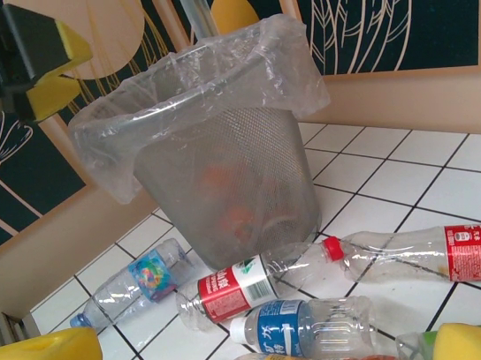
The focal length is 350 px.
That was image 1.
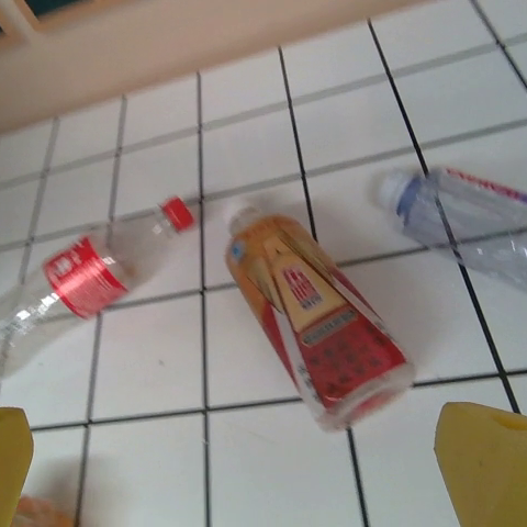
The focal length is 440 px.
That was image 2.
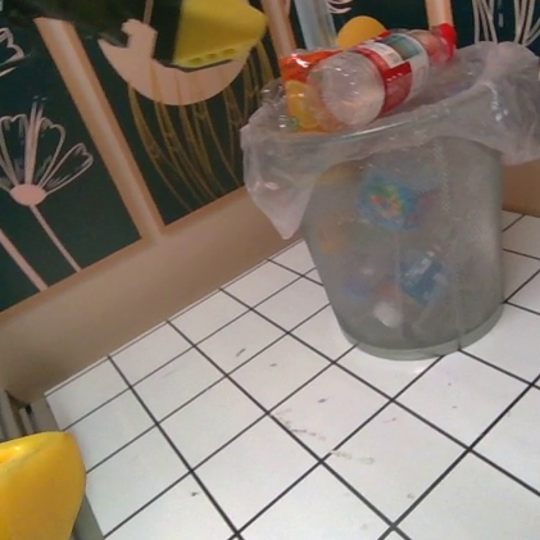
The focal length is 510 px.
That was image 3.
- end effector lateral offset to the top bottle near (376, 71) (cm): 4.6 right
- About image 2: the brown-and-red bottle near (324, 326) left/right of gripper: right
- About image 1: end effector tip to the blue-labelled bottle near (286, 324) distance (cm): 28.0
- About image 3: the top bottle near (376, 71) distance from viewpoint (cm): 42.5
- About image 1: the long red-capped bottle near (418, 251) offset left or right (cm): 17.5 right
